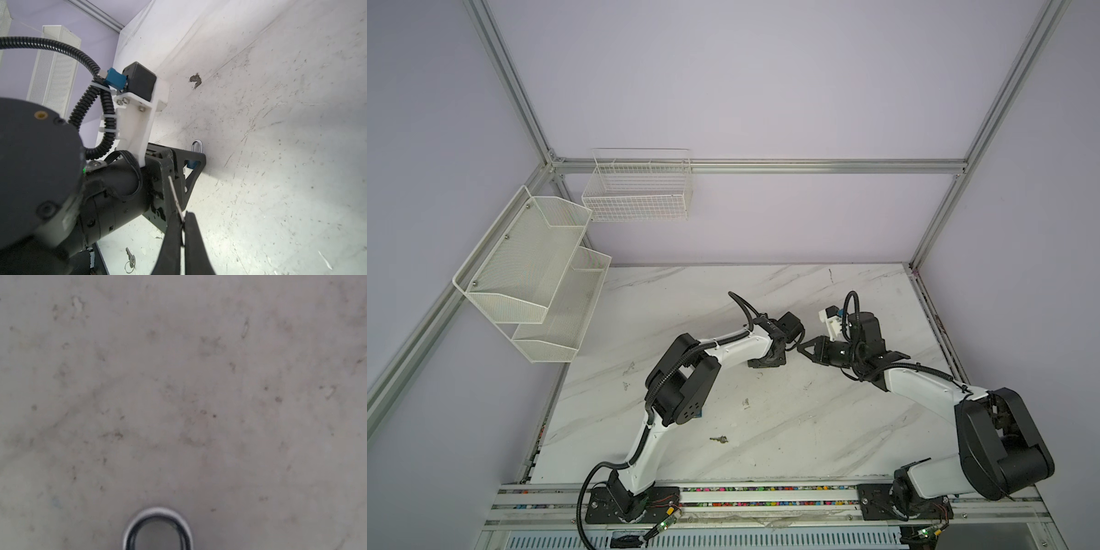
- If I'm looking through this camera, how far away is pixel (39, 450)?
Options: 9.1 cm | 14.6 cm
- 9.1 cm
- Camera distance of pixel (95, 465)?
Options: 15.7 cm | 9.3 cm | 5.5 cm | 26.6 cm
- 9.3 cm
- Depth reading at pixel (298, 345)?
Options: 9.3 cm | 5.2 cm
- 9.3 cm
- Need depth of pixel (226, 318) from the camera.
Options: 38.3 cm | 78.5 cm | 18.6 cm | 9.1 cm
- 9.1 cm
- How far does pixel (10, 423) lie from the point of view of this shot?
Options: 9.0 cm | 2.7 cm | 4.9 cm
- 9.0 cm
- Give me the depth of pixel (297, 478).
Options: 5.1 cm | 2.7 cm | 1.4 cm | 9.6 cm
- 9.6 cm
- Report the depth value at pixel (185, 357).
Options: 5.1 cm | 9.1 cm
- 9.1 cm
